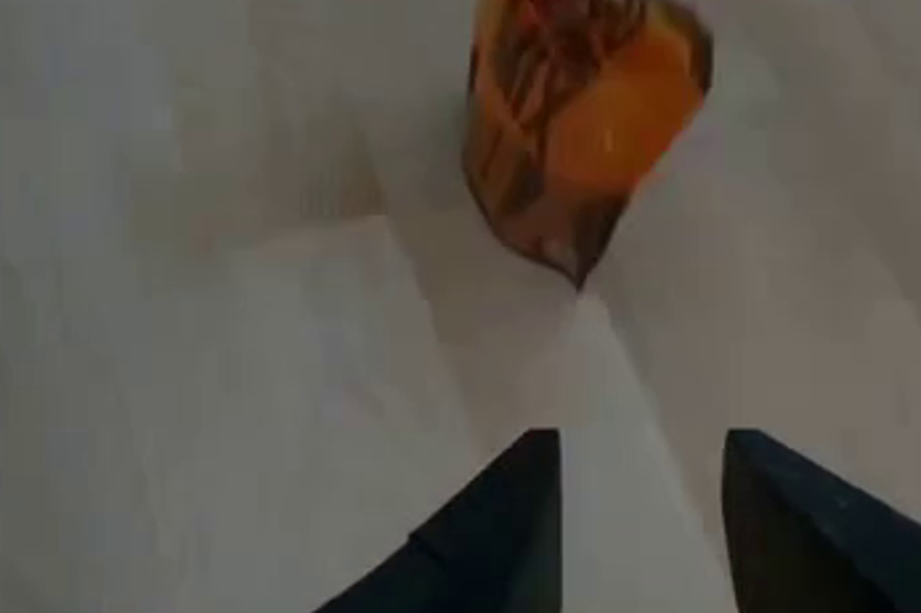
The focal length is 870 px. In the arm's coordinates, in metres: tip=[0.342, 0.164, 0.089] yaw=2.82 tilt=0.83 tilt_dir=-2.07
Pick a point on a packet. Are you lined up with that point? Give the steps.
Packet: at (569, 86)
Going straight down, the gripper lands at: (532, 575)
Gap right in the image: about -0.003 m
Gap up in the image: about 0.083 m
Image right, in the arm's axes = (cos(yaw), sin(yaw)) = (cos(2.82), sin(2.82)) = (-0.949, 0.316)
Image up, in the arm's axes = (-sin(yaw), cos(yaw)) = (-0.316, -0.949)
Move = gap right * image right + gap up * image up = -0.003 * (-0.949, 0.316) + 0.083 * (-0.316, -0.949) = (-0.023, -0.080) m
Target = tip + move = (0.342, 0.164) + (-0.023, -0.080) = (0.319, 0.084) m
Length of the move = sqrt((-0.023)^2 + (-0.080)^2) = 0.083 m
Lined up (within 0.02 m)? 0.083 >= 0.02, so no
